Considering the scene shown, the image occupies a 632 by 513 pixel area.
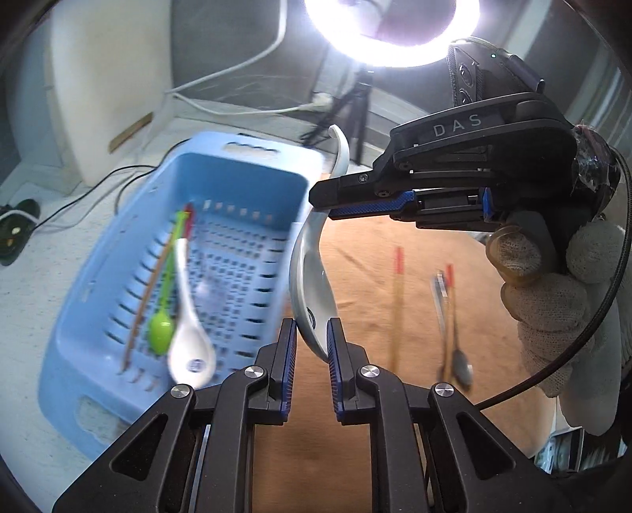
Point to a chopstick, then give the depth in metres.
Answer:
(140, 309), 0.210 metres

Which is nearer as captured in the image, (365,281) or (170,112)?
(365,281)

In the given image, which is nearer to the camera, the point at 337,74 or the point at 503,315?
the point at 503,315

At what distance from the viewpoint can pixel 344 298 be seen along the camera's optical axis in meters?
0.25

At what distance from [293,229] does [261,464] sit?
8.33 inches

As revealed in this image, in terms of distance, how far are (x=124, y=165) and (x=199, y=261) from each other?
27.3cm

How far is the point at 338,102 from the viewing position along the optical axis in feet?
1.21

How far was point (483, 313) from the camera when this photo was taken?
0.30m

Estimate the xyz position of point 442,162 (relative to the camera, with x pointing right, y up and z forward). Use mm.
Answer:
(52, 40, 82)

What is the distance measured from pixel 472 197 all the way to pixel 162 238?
309 millimetres

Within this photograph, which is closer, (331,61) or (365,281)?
(365,281)

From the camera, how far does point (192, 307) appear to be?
0.22 meters

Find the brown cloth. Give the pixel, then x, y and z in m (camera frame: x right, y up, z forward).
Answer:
(375, 284), at (0.074, -0.026, 0.273)

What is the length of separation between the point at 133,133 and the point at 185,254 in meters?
0.31

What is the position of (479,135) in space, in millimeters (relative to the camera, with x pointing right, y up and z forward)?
(58, 44, 61)

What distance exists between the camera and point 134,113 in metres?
0.29

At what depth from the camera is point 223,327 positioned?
22.5 centimetres

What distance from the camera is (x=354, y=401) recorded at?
69 mm

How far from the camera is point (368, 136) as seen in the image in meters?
0.45
